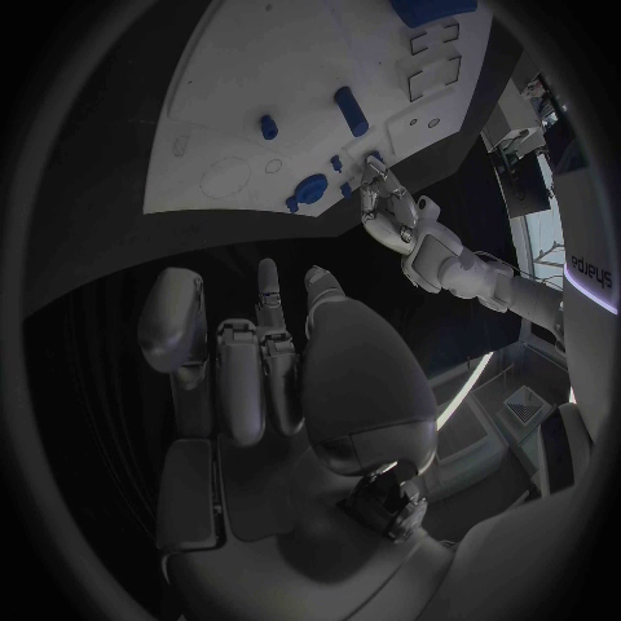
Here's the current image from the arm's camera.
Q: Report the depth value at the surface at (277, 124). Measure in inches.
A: Approx. 4.8 in.
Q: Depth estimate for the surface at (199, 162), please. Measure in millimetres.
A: Approx. 128 mm.
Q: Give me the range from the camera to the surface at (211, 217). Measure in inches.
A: Approx. 9.0 in.
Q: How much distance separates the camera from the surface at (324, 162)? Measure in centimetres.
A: Approx. 22.8 cm.
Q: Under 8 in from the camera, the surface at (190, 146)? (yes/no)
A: Yes.
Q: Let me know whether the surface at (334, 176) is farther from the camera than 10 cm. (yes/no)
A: Yes.
